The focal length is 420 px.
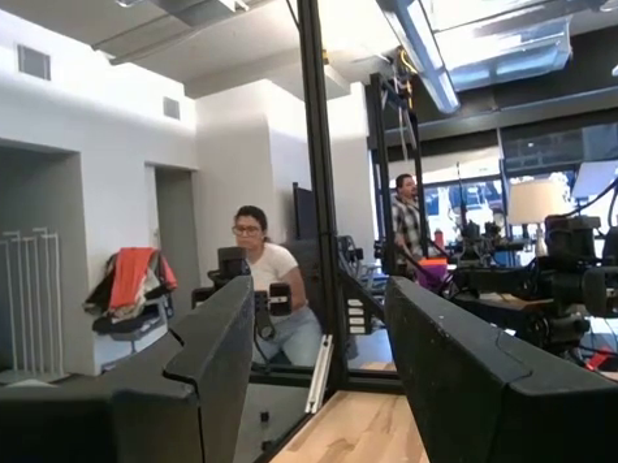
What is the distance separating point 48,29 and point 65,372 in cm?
314.1

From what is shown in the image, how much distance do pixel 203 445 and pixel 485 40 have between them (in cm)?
490.5

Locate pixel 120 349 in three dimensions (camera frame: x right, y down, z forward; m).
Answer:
(-1.803, 1.122, 3.967)

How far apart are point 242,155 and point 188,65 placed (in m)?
1.146

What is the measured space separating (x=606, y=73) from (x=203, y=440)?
5.797m

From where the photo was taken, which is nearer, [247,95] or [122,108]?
[122,108]

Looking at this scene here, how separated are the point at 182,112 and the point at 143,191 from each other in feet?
3.829

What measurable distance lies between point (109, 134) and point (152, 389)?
470.0 centimetres

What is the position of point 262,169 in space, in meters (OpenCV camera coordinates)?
(-0.551, -0.719, 4.915)

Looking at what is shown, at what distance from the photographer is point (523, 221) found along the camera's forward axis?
213.4cm

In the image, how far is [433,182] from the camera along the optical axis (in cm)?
508.1

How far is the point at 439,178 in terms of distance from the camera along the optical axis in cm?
508.4

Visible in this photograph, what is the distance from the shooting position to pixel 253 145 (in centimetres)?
497.0

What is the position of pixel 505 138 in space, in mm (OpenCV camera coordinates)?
(2224, -1059, 4902)

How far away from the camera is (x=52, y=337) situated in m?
3.822

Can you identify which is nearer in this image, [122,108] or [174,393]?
[174,393]

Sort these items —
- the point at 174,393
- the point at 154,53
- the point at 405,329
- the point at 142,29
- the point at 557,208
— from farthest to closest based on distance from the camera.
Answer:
1. the point at 154,53
2. the point at 142,29
3. the point at 557,208
4. the point at 405,329
5. the point at 174,393

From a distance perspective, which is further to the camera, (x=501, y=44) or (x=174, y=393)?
(x=501, y=44)

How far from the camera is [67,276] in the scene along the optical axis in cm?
384.4

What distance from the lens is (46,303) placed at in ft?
12.625

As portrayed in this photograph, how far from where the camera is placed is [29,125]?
3.520 meters

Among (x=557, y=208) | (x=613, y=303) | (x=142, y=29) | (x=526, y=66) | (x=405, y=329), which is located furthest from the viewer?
(x=526, y=66)

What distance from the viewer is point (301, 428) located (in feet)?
2.177
